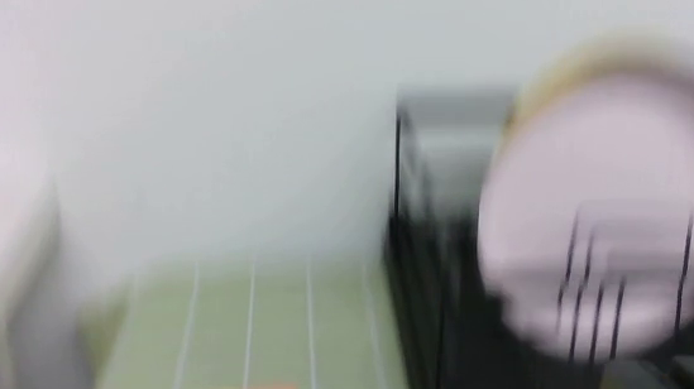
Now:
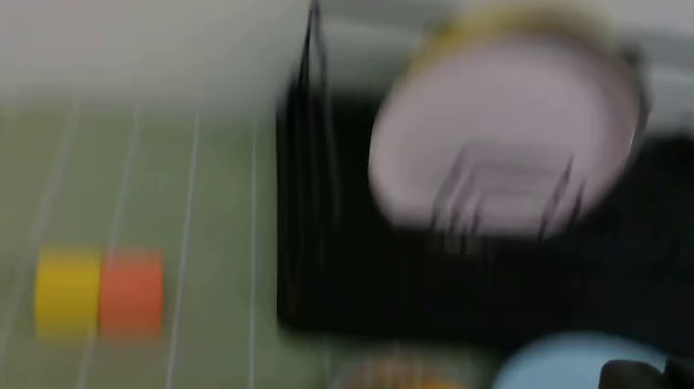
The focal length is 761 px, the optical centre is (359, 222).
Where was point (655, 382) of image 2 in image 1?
on the gripper
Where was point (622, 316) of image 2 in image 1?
out of view
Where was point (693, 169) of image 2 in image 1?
out of view
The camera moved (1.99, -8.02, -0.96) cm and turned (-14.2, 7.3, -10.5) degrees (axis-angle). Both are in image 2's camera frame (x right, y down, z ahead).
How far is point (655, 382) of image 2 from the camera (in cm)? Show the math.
Match in image 1: it moves with the camera, so can't triangulate
Estimated depth ≈ 10.2 cm
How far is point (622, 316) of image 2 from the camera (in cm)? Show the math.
Match in image 1: out of view, so can't triangulate
Estimated depth ≈ 60.1 cm
